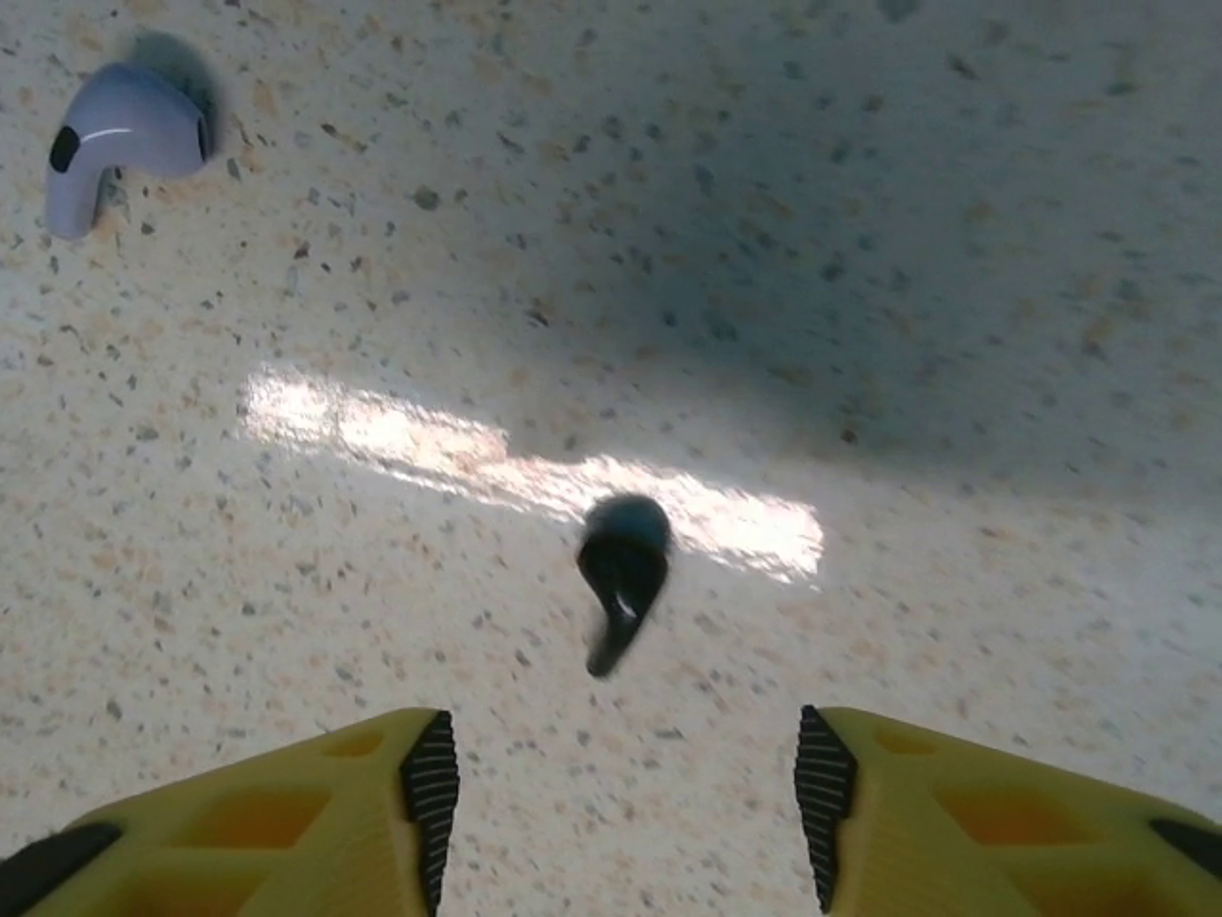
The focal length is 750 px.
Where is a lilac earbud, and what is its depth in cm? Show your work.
Pixel: (128, 119)
Edge pixels: (49, 177), (188, 97)
Span in the image = √((188 - 49)² + (177 - 97)²) = 160 px
Actual span ≈ 2.3 cm
Depth = focal length · actual span / span in the image = 750 · 2.3 / 160 = 10.8 cm
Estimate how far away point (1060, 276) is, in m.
0.11
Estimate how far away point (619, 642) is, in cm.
13.1
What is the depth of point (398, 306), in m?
0.12
